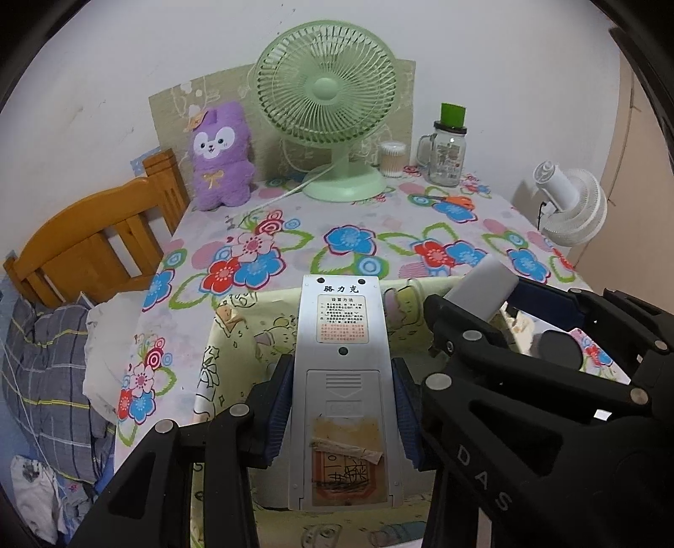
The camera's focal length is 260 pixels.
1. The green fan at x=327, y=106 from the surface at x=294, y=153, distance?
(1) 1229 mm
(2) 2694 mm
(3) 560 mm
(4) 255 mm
4
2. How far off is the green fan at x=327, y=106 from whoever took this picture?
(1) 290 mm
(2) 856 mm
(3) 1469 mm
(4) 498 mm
1
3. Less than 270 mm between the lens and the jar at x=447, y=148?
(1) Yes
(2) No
2
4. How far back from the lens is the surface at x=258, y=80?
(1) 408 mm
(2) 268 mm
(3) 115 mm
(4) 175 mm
2
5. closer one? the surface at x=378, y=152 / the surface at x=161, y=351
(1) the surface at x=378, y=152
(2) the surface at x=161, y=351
2
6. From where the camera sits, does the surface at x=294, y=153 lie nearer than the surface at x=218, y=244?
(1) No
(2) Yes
1
